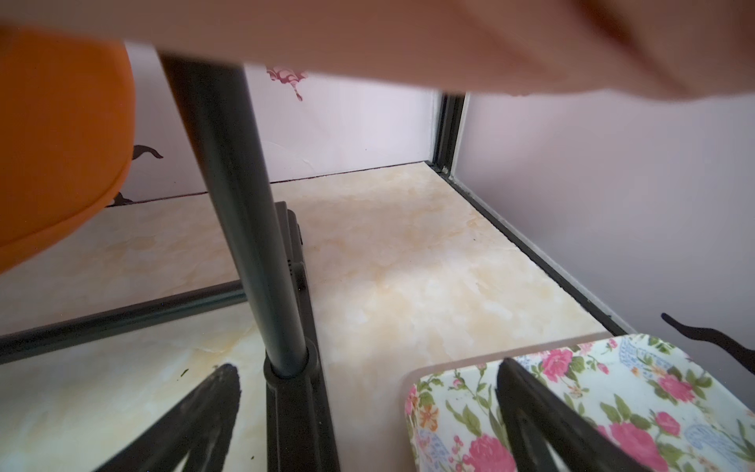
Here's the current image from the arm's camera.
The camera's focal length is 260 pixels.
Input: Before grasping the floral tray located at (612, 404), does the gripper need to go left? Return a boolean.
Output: False
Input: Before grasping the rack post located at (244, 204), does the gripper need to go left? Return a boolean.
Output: True
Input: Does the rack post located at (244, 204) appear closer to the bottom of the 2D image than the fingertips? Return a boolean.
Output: False.
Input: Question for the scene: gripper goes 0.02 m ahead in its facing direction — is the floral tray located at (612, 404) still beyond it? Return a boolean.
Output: True
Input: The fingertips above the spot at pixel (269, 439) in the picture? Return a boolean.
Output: True.
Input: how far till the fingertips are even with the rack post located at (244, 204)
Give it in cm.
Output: 3.2 cm along the approach axis.
